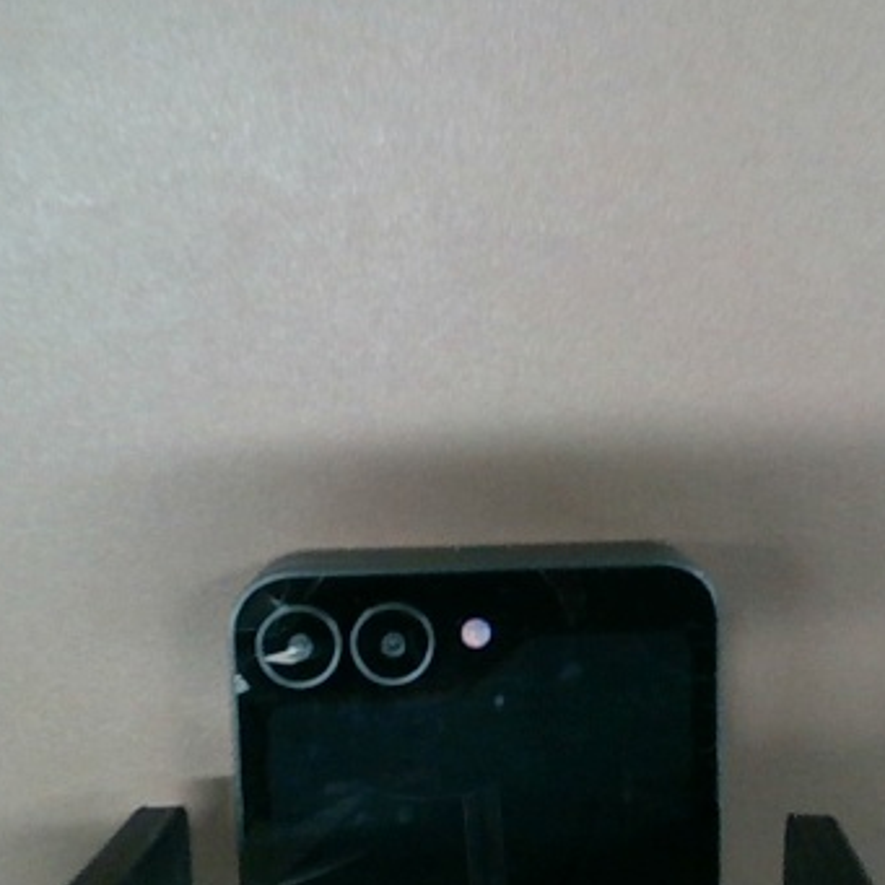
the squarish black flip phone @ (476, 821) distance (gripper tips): 2.6cm
